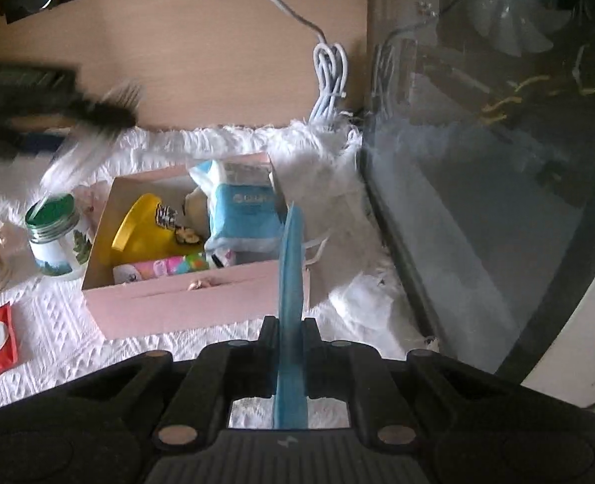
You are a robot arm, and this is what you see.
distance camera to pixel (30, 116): 15 centimetres
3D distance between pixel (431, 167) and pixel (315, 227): 16 centimetres
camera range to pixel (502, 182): 18 centimetres
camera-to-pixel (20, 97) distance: 14 centimetres
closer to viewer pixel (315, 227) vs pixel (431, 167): pixel (431, 167)
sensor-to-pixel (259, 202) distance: 35 centimetres
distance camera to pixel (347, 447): 6 centimetres
